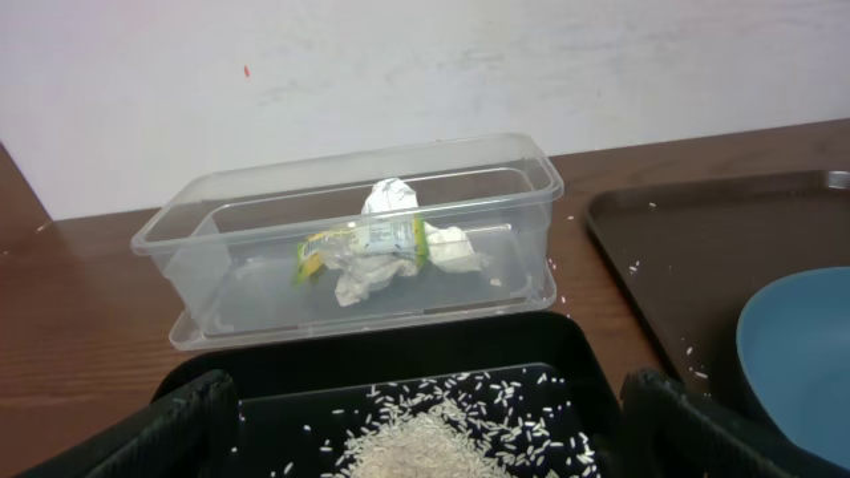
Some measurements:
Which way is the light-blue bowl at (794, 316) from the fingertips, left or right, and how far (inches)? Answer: 9.2 right
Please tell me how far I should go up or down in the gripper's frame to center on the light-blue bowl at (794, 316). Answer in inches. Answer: 3.6 down
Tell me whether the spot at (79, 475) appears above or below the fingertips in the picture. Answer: below
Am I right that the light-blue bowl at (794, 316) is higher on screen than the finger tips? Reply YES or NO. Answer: YES
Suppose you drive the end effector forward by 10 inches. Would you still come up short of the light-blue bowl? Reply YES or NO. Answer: NO
